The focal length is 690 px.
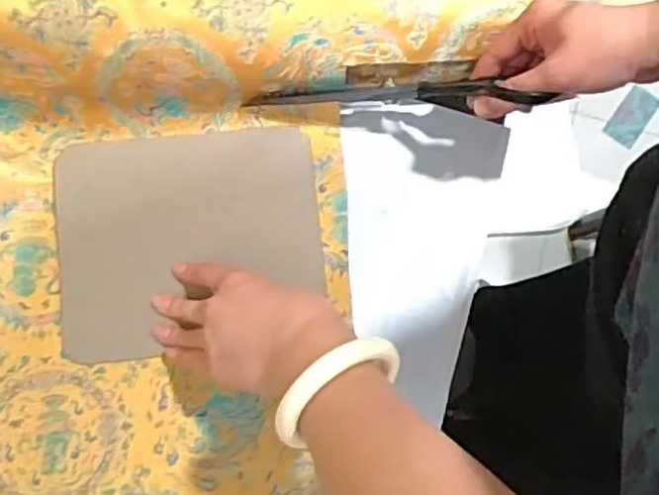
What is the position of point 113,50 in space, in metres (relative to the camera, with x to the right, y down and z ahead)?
(-0.153, -0.139, 0.488)

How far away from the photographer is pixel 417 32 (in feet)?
1.644

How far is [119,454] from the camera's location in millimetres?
500

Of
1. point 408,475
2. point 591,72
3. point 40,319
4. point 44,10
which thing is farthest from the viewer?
point 40,319

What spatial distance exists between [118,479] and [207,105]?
0.287 m

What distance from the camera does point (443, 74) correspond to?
1.725 ft

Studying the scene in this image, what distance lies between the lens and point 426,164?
561 millimetres

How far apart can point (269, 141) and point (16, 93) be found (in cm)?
19.1

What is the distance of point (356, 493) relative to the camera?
0.301 meters

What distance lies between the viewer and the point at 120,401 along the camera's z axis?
0.511m

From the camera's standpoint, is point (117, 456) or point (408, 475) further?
point (117, 456)

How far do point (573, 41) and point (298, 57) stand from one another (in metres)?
0.189

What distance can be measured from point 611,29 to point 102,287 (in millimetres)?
402

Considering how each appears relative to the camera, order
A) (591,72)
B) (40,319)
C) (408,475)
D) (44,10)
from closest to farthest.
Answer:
(408,475) < (591,72) < (44,10) < (40,319)

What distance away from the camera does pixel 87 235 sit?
538mm

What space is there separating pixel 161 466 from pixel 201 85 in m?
0.281

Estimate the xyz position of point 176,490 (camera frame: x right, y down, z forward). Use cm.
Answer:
(-11.0, 17.5, 49.5)

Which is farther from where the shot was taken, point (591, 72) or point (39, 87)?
point (39, 87)

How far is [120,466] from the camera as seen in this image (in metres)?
0.498

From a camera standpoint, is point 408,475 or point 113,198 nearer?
point 408,475

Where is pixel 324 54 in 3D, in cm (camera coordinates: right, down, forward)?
(-0.4, -14.0, 50.1)

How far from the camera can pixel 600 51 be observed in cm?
42.3

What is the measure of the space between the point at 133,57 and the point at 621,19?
0.326 meters
